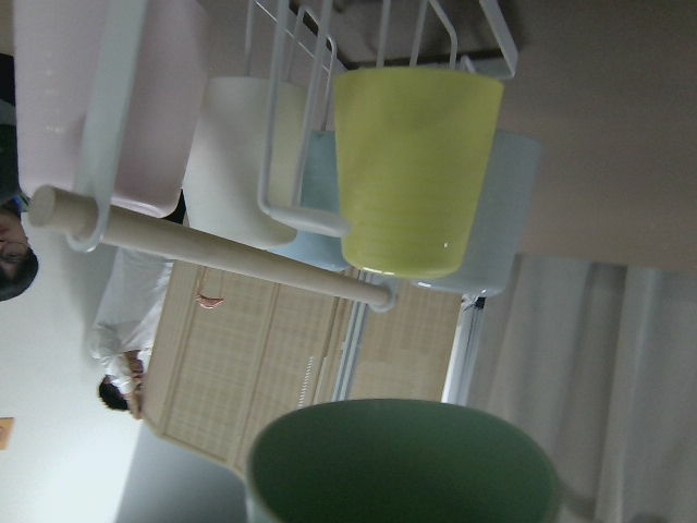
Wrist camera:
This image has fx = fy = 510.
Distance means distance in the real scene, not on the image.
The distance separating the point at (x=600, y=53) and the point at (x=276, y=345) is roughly 1.215 m.
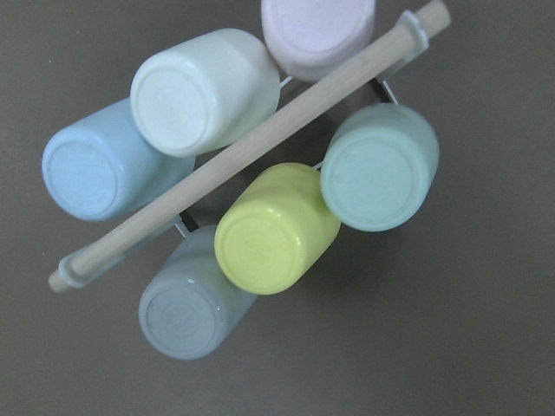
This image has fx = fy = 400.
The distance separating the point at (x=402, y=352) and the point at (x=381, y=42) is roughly 0.314 m.
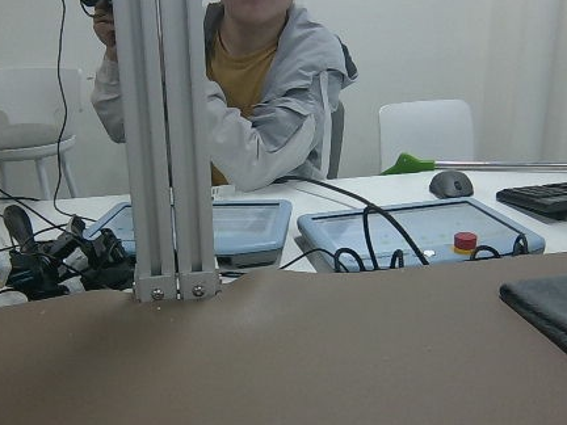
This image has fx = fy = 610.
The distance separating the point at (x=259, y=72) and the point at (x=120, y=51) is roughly 0.945 m.
